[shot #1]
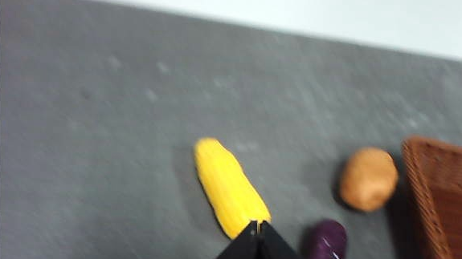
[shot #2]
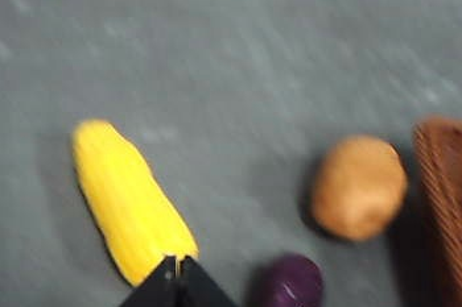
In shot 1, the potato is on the right.
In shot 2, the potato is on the right.
